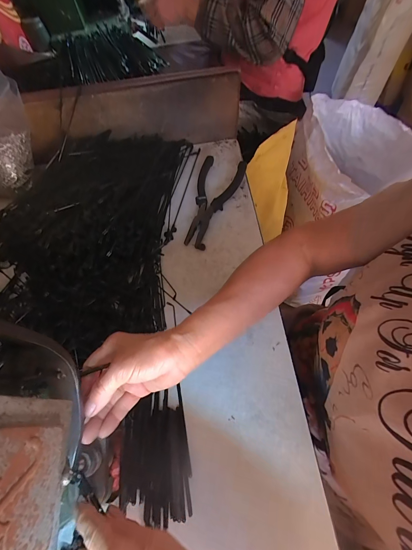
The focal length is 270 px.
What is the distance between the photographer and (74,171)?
423 millimetres

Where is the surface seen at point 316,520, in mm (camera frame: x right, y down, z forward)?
(107, 238, 262)

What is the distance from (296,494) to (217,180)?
0.443 metres

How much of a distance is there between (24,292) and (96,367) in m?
0.204

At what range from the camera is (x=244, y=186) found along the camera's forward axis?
1.522ft

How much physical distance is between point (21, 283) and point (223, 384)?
328 millimetres

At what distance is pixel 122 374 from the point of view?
0.250m

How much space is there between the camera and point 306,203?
2.630ft

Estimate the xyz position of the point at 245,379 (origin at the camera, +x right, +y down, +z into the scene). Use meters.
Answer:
(0.048, 0.128, 0.329)

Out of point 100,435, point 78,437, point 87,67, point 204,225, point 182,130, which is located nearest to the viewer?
point 78,437

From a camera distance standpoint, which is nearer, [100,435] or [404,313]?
[404,313]

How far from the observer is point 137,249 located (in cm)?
40.3

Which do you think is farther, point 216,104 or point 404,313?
point 216,104

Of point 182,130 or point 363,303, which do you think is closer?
point 363,303

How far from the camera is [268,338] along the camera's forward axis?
1.143 ft

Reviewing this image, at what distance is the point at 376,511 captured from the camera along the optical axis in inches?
8.55

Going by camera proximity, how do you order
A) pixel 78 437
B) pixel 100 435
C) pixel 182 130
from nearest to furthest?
pixel 78 437 → pixel 100 435 → pixel 182 130

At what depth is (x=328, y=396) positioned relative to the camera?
0.915ft

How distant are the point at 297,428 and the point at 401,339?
6.31 inches

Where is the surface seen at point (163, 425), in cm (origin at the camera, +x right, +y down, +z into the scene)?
(-4.8, 17.2, 30.9)

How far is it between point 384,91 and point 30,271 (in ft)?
6.541

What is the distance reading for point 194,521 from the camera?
0.883 ft

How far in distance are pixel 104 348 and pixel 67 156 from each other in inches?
13.29
